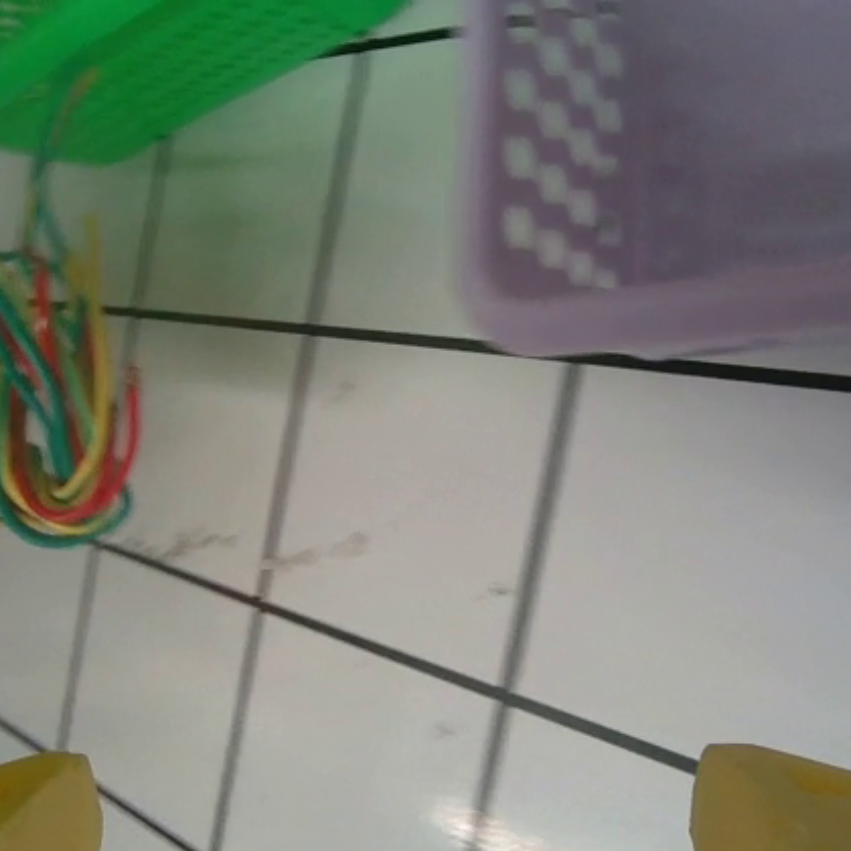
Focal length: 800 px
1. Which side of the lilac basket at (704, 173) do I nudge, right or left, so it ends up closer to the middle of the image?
Right.
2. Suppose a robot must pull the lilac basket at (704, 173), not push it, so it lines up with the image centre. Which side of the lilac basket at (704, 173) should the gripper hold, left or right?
Left.
